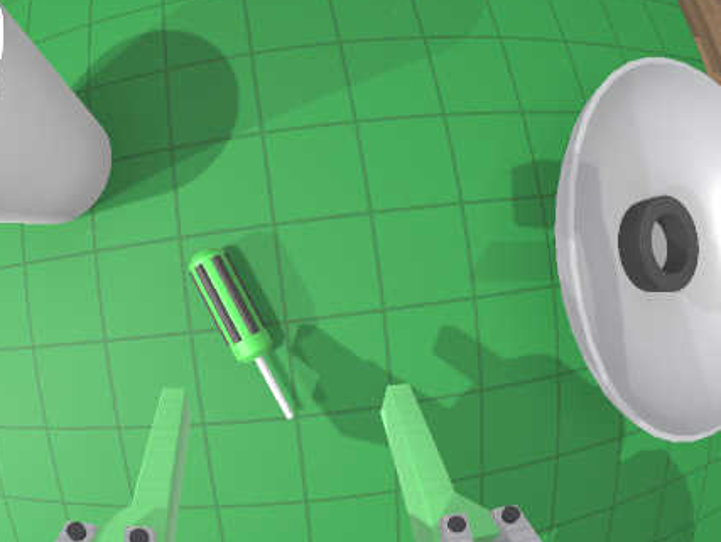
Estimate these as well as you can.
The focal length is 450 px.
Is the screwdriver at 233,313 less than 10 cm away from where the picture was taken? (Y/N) N
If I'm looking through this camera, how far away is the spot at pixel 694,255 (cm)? 20.8 cm
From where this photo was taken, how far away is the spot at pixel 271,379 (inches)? 7.5 in
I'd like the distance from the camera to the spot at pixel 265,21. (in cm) 20.9 cm
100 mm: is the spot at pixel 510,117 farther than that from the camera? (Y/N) Y
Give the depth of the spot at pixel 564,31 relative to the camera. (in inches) 9.0 in
